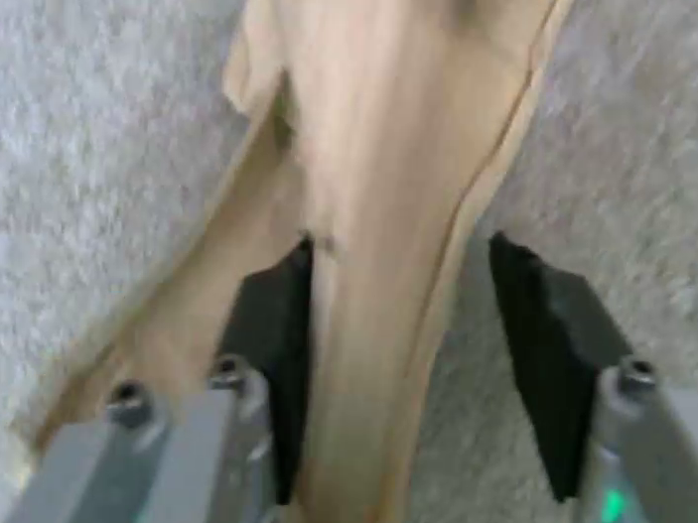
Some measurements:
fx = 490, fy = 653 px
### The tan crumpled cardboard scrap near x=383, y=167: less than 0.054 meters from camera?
no

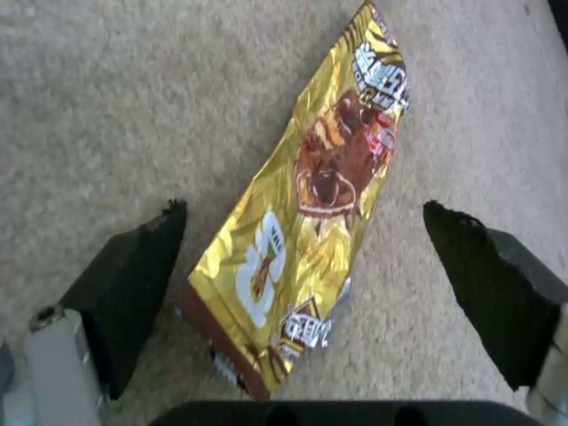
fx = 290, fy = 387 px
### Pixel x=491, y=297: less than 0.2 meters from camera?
yes

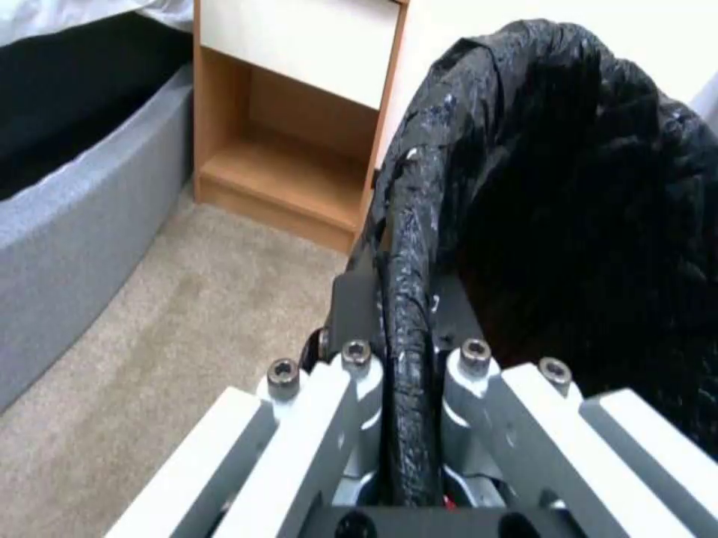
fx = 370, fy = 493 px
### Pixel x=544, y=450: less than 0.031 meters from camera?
no

